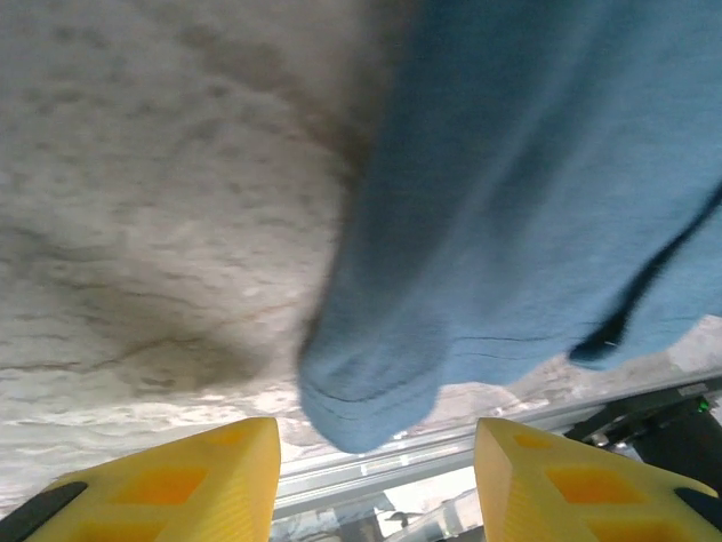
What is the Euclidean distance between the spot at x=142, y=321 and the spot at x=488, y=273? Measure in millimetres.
About 61 mm apart.
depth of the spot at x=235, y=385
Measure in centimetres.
It's roughly 9.8 cm from the lens.
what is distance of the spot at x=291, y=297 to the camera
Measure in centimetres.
The camera is 7.9 cm from the spot at x=291, y=297.
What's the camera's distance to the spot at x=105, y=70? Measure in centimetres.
Somewhere near 4.1 cm.
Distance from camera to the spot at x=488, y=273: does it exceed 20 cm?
Nope
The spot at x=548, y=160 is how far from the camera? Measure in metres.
That's 0.067 m.
